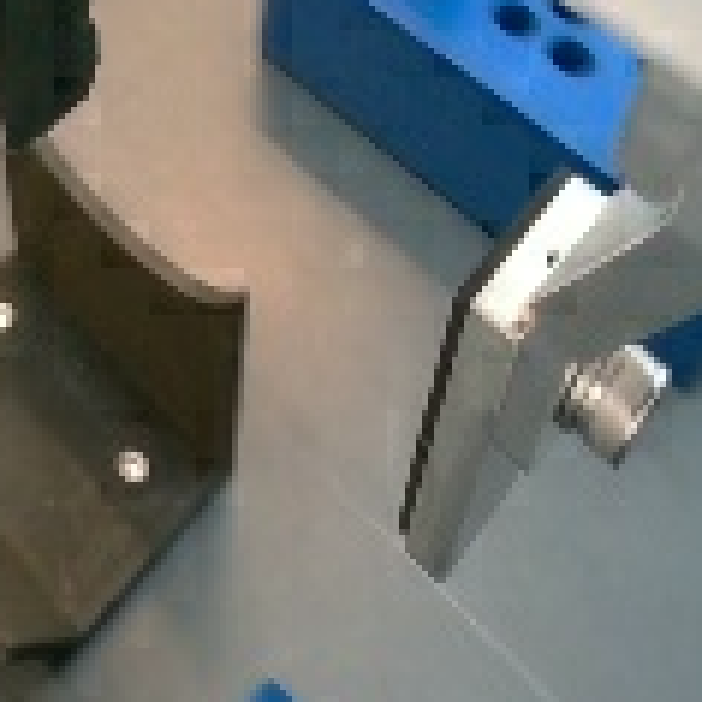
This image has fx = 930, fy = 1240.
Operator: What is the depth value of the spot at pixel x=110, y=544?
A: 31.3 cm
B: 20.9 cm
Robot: A
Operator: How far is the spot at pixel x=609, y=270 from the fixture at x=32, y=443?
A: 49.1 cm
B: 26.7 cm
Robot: B
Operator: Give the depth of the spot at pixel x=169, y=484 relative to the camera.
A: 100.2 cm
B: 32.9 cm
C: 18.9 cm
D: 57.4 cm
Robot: B
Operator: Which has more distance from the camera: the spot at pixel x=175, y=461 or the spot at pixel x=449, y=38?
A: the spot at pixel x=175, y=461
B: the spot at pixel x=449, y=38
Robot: B
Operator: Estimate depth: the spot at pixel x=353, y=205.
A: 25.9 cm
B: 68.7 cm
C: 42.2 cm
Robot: C
